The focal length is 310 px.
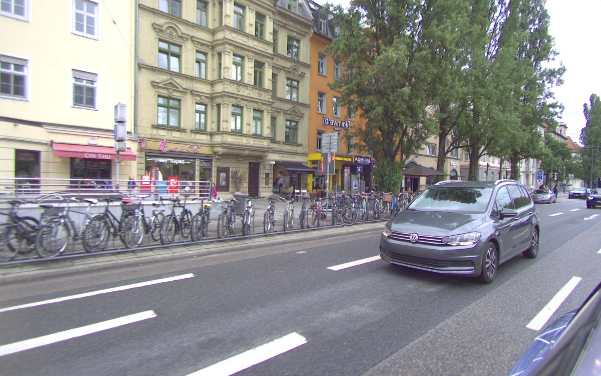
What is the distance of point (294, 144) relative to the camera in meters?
25.8

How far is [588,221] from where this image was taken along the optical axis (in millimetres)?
13513

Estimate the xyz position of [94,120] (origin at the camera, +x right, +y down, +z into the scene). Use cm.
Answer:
(-1089, -330, 1678)

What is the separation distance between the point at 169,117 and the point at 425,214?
1788 centimetres

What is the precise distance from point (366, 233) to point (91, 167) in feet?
56.6

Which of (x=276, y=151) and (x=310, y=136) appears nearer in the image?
(x=276, y=151)

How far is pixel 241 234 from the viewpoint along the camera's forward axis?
8594 millimetres

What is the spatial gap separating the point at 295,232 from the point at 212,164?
13428 mm

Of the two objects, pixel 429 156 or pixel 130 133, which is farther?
pixel 429 156

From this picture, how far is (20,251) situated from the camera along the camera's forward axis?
232 inches

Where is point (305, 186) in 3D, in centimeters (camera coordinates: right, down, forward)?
(73, 20, 2664)

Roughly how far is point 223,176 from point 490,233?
743 inches

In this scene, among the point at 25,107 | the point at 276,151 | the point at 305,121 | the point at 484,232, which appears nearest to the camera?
the point at 484,232

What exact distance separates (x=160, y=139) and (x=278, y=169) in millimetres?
12845

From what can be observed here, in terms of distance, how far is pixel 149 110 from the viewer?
730 inches

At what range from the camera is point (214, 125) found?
68.7 ft

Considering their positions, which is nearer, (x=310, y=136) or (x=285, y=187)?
(x=285, y=187)

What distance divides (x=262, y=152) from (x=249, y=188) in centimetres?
286

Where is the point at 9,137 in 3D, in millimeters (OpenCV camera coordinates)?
(-12852, -2019, 13908)

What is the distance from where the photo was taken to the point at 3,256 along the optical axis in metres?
5.94

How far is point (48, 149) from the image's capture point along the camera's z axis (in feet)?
50.7

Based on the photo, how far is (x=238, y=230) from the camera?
374 inches

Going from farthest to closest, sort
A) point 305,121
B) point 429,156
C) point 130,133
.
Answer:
point 429,156, point 305,121, point 130,133
